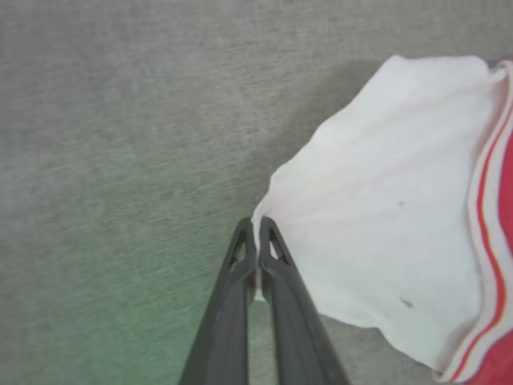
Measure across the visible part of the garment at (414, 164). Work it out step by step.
True size ~ 13.5 cm
Edges: (338, 319), (468, 57)
Size in pixels = sqrt((468 - 338)**2 + (319 - 57)**2) = 292 px
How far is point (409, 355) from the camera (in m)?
0.119
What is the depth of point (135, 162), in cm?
10.9
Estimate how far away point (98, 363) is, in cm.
10.3
